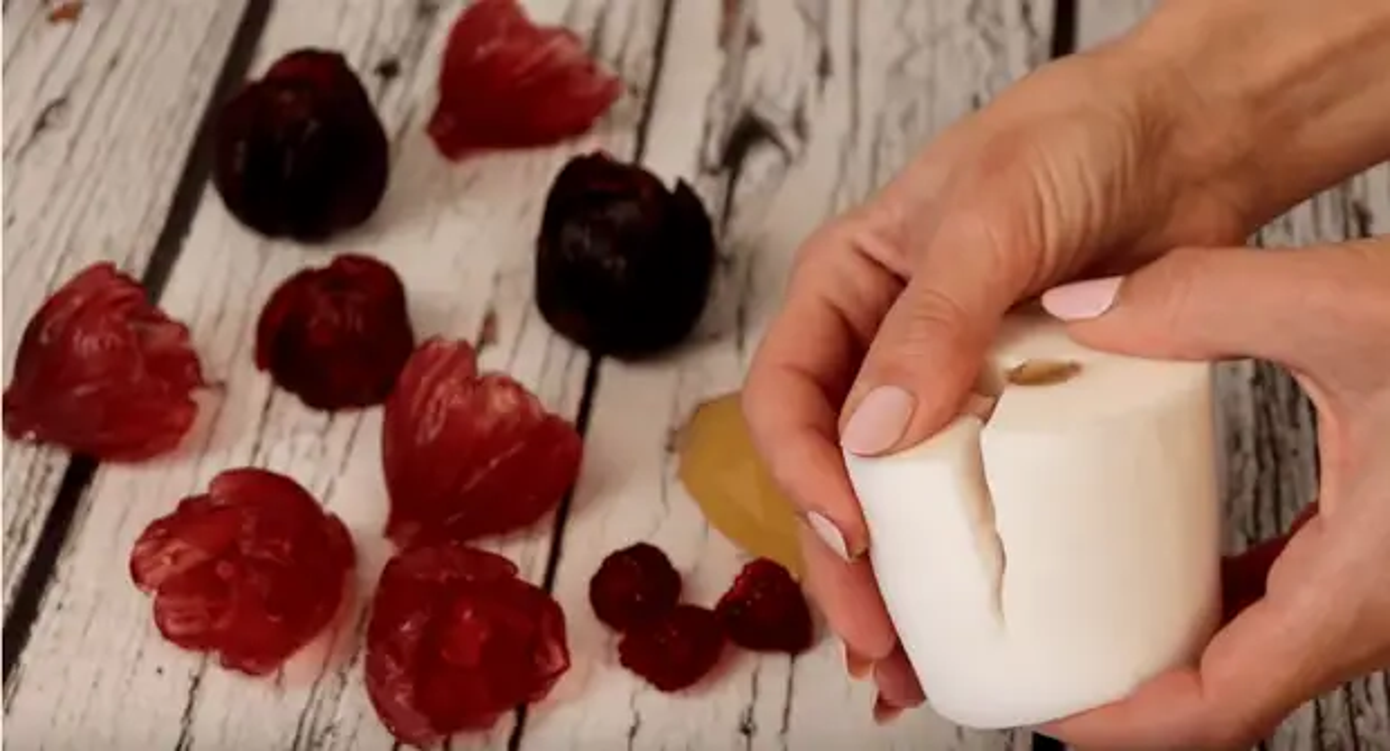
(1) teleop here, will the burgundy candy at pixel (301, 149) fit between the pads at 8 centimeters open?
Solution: yes
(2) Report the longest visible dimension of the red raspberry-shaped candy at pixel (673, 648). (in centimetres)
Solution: 2.1 centimeters
